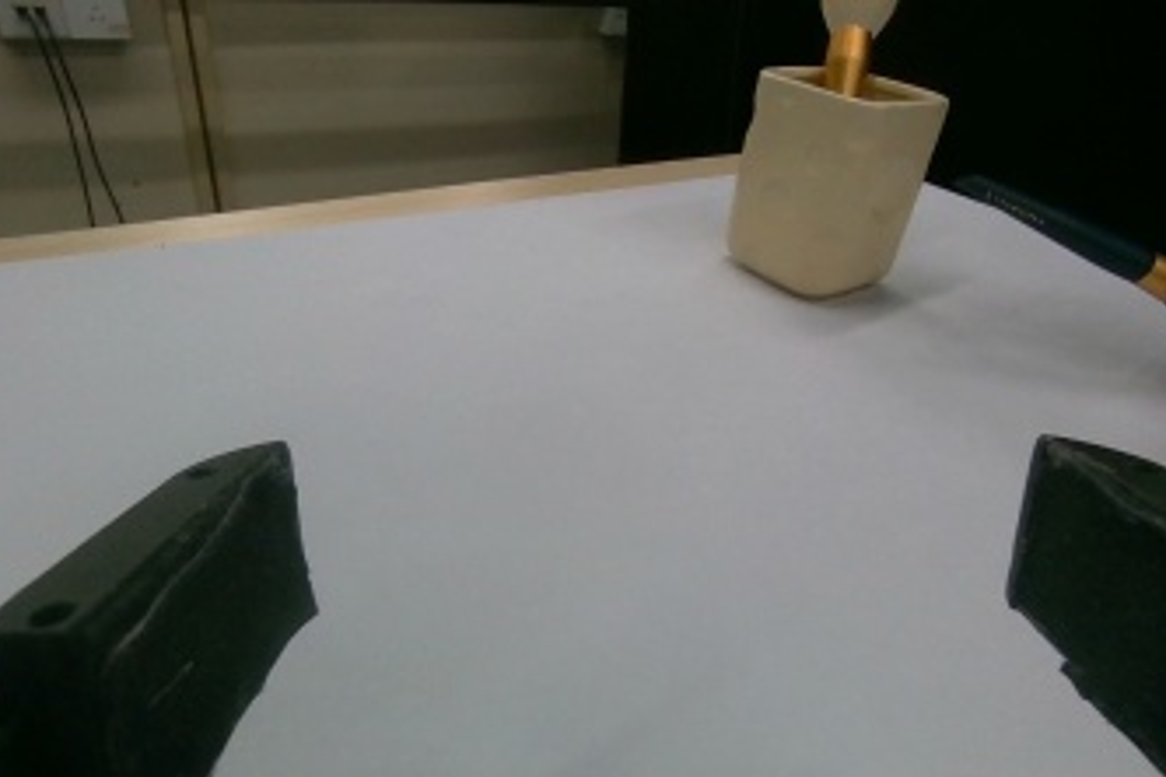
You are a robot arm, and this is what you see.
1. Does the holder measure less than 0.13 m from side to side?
yes
